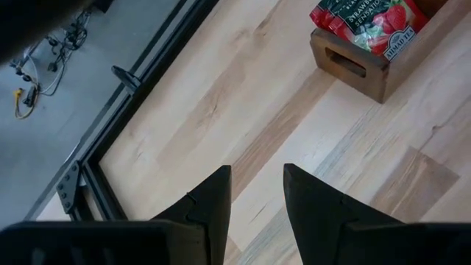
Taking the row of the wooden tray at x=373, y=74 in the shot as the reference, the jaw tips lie below it.
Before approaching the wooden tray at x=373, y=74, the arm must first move 0.098 meters to the right and 0.036 meters up.
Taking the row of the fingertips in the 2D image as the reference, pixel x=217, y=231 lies below it.
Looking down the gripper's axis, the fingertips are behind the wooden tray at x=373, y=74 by 0.096 meters.
